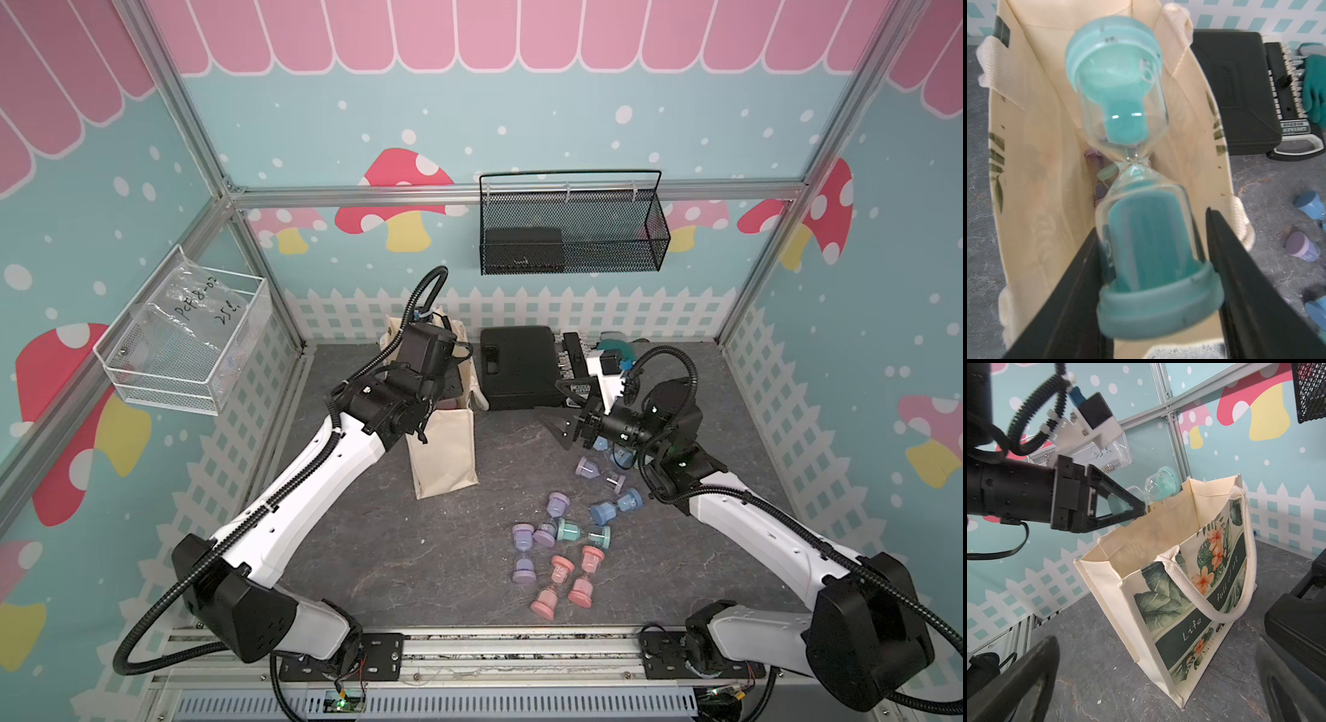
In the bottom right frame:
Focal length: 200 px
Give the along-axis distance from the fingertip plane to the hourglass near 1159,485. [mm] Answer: 235 millimetres
